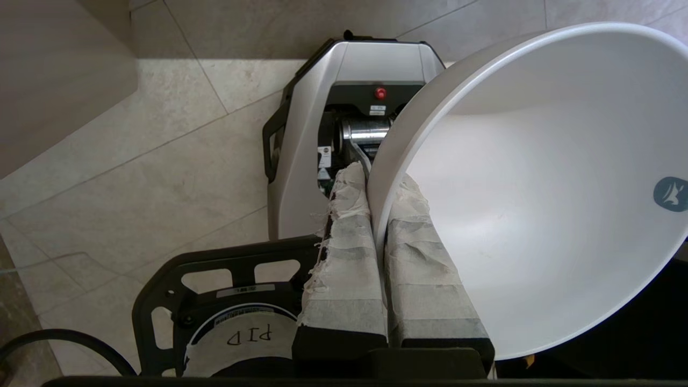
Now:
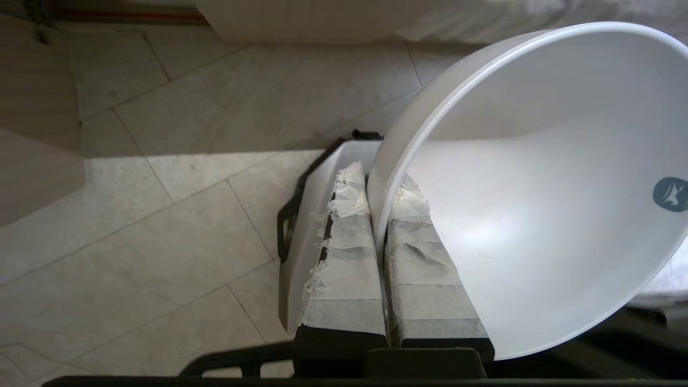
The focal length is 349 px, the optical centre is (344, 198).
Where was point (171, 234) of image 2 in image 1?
[224, 147]
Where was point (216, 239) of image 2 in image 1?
hidden
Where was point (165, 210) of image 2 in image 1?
[218, 121]
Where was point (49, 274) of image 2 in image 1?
[98, 186]
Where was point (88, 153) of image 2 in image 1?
[138, 53]
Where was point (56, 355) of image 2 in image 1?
[109, 267]
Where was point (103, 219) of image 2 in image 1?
[153, 128]
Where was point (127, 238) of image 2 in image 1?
[179, 150]
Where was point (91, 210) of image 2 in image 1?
[140, 118]
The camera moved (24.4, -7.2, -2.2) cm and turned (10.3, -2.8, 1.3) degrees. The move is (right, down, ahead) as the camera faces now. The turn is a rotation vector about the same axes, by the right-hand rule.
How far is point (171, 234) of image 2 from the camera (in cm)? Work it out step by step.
In image 1: (224, 147)
Lens distortion: small
Corrected for the turn = (224, 147) rotated by (-10.3, 2.8, -1.3) degrees = (243, 213)
Parallax in x = 243 - 171 = 72 px
Pixels from centre = 243 - 344 = -101 px
Depth = (focal length * move right - pixels from centre * move ahead) / parallax = (349 * 24.4 - (-101) * (-2.2)) / 72 = (8515.6 - 222.2) / 72 = 8293.4 / 72 = 115.2 cm
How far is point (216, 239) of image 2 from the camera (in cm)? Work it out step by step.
In image 1: hidden, so can't triangulate
Estimated depth ≈ 116.7 cm
